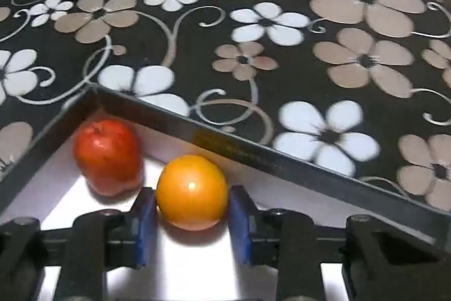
**Question:** Which direction, right or left, gets the black flowery cloth located at (x=374, y=79) over to the red fruit located at (x=107, y=146)?
**Answer:** left

**Question:** Does the width of the red fruit located at (x=107, y=146) fall short of 0.5 in? True or false?
**Answer:** false

**Question:** If the red fruit located at (x=107, y=146) is your reference, is the black flowery cloth located at (x=374, y=79) up or down in this image?
**Answer:** up

